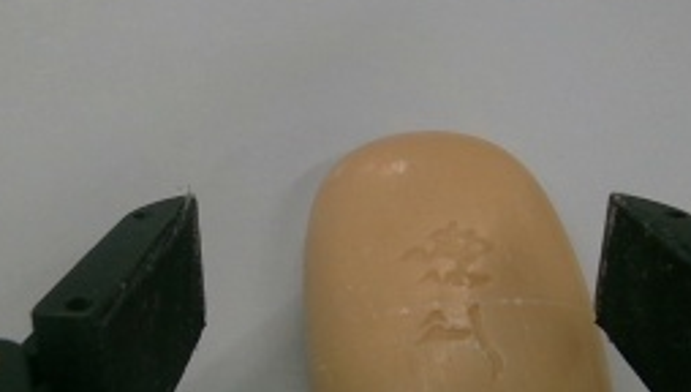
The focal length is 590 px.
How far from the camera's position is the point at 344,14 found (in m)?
0.188

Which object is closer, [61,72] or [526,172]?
[526,172]

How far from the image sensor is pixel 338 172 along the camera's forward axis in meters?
0.137

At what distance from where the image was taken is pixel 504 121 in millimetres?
166

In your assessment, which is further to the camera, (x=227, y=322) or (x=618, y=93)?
(x=618, y=93)

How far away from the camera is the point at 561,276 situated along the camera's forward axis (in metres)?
0.118

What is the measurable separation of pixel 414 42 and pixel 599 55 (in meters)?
0.056

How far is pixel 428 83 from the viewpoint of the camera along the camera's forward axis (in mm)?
173

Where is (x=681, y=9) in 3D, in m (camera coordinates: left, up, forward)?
(-0.107, 0.060, 0.189)

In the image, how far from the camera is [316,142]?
0.162 metres

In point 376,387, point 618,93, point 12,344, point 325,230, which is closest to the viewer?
point 12,344

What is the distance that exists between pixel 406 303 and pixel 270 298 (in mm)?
38

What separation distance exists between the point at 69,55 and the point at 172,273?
124 millimetres

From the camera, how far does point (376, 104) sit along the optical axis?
16.9cm

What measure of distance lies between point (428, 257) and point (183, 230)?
5.2 centimetres

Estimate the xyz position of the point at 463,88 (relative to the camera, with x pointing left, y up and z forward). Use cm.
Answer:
(-3.4, 3.1, 17.2)

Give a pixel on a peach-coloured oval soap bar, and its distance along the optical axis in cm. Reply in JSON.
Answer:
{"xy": [461, 322], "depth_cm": 11.1}

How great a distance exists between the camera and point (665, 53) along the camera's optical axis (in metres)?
0.179
